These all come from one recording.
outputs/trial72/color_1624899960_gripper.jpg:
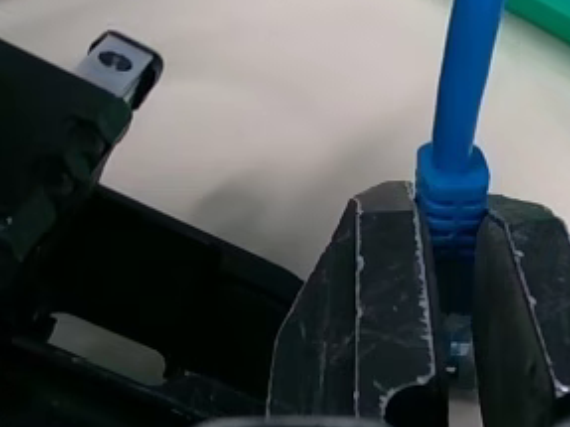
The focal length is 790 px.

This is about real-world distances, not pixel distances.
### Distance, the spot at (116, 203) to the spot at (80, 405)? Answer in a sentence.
The distance is about 3.6 cm.

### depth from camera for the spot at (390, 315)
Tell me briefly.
Approximately 7.5 cm.

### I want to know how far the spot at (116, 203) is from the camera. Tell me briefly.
Depth: 13.1 cm.

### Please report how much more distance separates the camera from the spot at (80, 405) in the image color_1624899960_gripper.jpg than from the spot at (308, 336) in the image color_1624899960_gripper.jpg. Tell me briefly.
Approximately 2.9 cm.

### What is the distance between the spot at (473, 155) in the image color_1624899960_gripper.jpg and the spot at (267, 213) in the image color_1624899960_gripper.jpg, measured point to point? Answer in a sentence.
I get 8.2 cm.

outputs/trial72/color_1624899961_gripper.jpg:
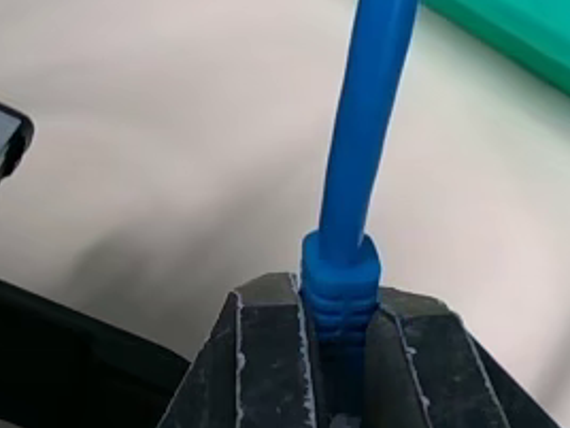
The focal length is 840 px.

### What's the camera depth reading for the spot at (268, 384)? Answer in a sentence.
Its depth is about 8.1 cm.

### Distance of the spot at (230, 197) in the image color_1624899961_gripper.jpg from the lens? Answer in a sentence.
The camera is 19.1 cm from the spot at (230, 197) in the image color_1624899961_gripper.jpg.

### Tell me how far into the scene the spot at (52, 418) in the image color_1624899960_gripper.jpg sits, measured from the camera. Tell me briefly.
Close to 10.5 cm.

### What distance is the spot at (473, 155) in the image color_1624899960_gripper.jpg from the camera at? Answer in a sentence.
That's 9.9 cm.

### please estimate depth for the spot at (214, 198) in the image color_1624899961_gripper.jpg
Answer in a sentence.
I'd say 19.0 cm.

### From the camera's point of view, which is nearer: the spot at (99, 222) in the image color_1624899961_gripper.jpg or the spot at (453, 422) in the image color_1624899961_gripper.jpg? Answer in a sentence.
The closer one is the spot at (453, 422) in the image color_1624899961_gripper.jpg.

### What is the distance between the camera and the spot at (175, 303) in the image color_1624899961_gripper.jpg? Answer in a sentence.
The camera is 16.6 cm from the spot at (175, 303) in the image color_1624899961_gripper.jpg.

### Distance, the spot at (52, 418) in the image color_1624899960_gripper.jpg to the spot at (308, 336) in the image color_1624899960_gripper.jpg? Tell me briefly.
Best guess: 4.4 cm.

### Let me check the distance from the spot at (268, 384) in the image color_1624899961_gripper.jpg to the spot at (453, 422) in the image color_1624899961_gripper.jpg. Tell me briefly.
Roughly 1.8 cm in a straight line.

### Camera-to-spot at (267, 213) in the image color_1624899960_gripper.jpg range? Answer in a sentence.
I'd say 17.6 cm.

